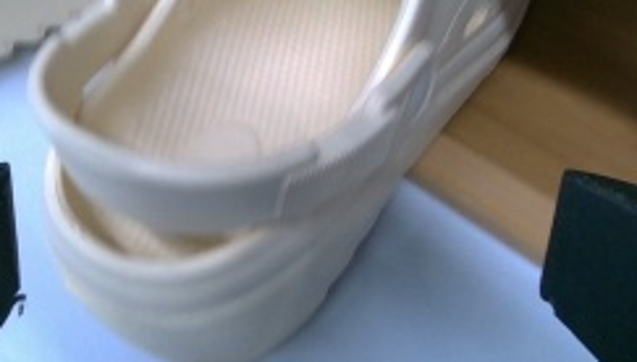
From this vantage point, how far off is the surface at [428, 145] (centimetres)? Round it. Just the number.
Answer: 22
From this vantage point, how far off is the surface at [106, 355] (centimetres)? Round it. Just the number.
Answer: 18
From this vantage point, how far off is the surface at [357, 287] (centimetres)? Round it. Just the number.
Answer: 20
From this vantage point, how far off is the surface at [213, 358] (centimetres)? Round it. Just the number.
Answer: 17
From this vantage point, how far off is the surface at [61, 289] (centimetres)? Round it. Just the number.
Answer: 19
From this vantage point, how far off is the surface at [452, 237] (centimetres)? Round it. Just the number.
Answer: 21
